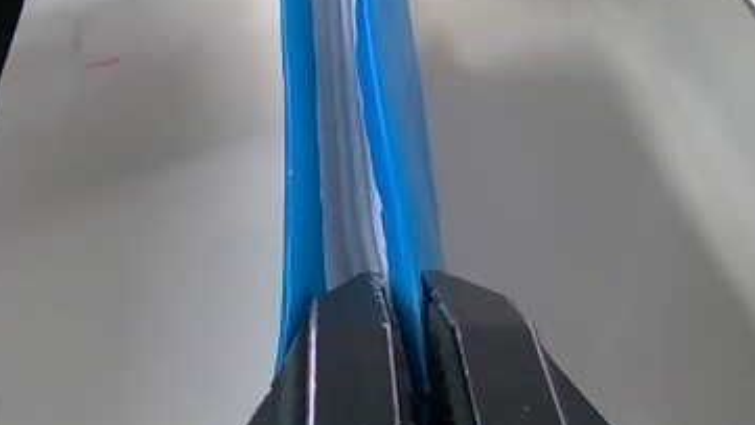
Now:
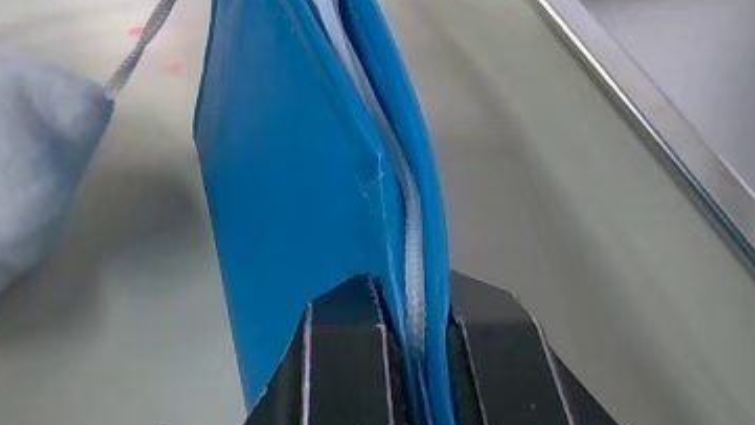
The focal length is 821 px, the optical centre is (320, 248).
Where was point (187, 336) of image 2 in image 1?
hidden
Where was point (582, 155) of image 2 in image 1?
[717, 75]
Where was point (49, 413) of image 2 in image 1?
[211, 336]
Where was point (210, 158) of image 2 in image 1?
hidden
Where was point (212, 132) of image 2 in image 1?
hidden
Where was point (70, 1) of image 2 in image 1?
out of view
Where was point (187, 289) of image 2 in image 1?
hidden
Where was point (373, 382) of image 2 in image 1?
on the gripper
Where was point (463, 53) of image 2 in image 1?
out of view
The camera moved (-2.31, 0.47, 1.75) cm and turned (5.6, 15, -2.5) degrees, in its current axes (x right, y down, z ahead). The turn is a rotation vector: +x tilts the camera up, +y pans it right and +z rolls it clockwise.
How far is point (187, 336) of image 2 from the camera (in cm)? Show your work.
Same point in image 1: hidden, so can't triangulate
Depth by eye ≈ 17.7 cm
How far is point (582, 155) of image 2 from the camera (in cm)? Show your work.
Same point in image 1: (717, 75)
Lens distortion: small
Corrected for the turn = (717, 75) rotated by (-5.6, -15, 2.5) degrees = (478, 180)
Parallax in x = 478 − 582 = -104 px
Pixels from centre = 478 − 320 = 158 px
Depth = (focal length × move right − pixels from centre × move ahead) ÷ parallax = (821 × (-2.31) − 158 × 1.75) ÷ (-104) = (-1896.51 − 276.5) ÷ (-104) = -2173.01 ÷ (-104) = 20.9 cm
